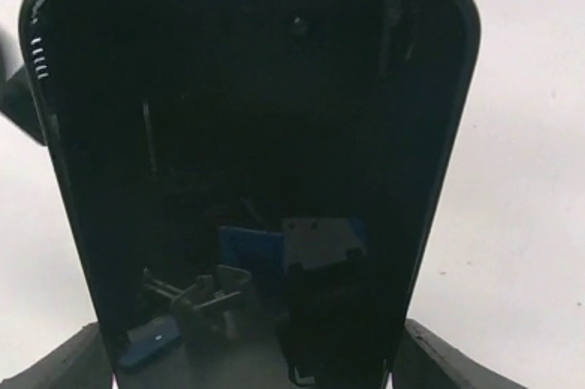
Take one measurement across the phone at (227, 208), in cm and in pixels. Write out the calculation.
Real size: about 6.9 cm
Opposite edges: (65, 207), (432, 211)
Apparent size = sqrt((432 - 65)^2 + (211 - 207)^2) = 367 px
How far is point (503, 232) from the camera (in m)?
0.353
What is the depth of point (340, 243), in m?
0.116
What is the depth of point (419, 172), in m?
0.105
